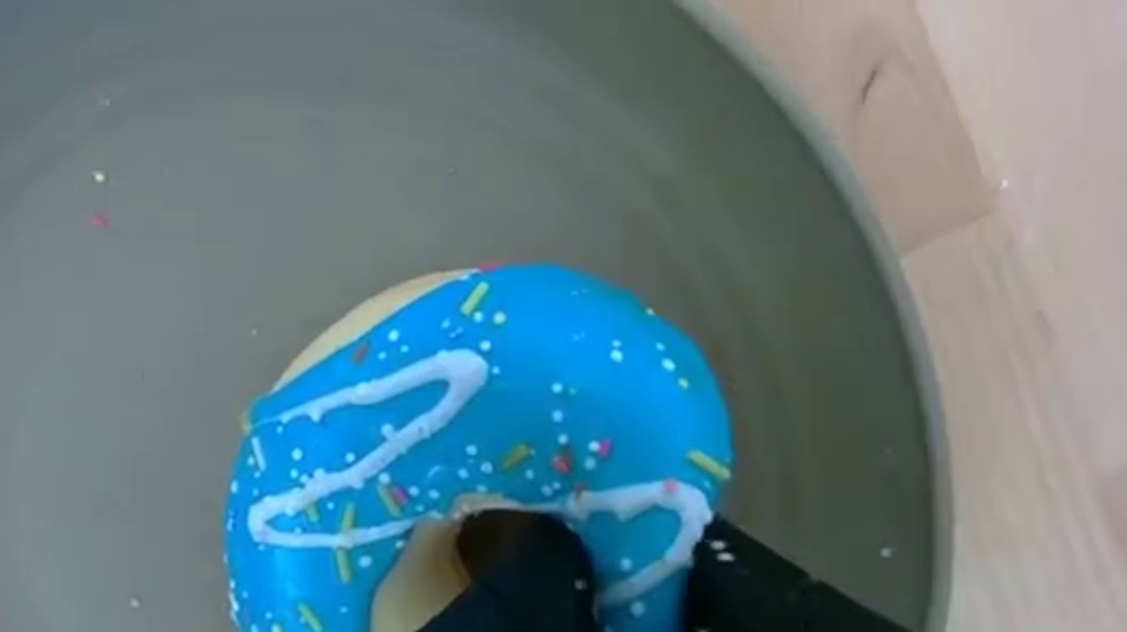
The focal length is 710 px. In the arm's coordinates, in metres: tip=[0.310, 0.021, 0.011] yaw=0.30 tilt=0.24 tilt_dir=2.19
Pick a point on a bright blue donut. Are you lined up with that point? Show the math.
Bright blue donut: at (482, 438)
Spot straight below the gripper: (618, 516)
Error right in the picture ≈ -0.016 m
Error up in the picture ≈ 0.016 m
Picture right, in the arm's axes = (cos(yaw), sin(yaw)) = (cos(0.30), sin(0.30)) = (0.955, 0.296)
Picture up, in the arm's axes = (-sin(yaw), cos(yaw)) = (-0.296, 0.955)
Move = error right × picture right + error up × picture up = -0.016 × (0.955, 0.296) + 0.016 × (-0.296, 0.955) = (-0.020, 0.011) m
New position = tip + move = (0.310, 0.021) + (-0.020, 0.011) = (0.290, 0.032) m
Distance to move = √((-0.020)² + 0.011²) = 0.023 m
Lined up (within 0.02 m)? 0.023 ≥ 0.02, so no
